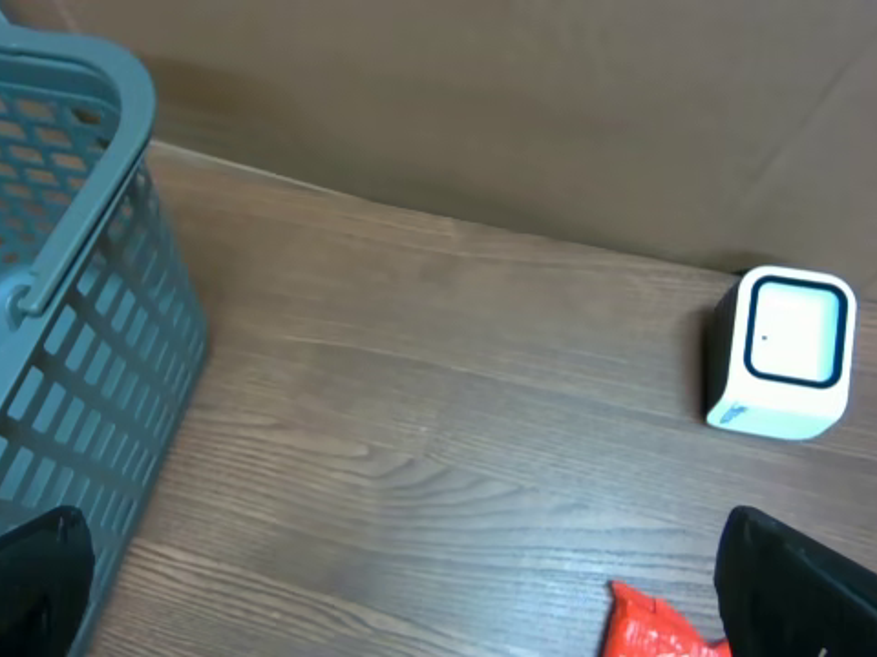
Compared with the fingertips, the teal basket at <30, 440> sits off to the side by 19 cm to the left.
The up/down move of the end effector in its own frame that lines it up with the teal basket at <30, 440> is 12 cm down.
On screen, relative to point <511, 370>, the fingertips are lower.
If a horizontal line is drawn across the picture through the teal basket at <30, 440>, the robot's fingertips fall below it.
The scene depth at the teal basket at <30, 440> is 31 cm.
